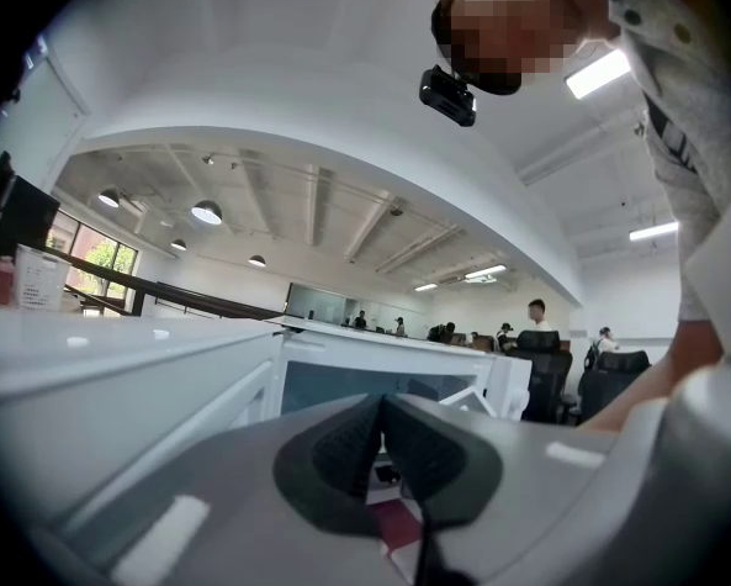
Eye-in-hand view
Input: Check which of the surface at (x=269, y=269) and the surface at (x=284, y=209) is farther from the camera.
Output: the surface at (x=269, y=269)
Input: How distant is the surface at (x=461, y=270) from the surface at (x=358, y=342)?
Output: 497 cm
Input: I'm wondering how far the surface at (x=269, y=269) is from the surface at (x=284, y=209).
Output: 173 cm
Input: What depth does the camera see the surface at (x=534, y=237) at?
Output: 186 cm
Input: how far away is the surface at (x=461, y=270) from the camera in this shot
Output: 445 cm
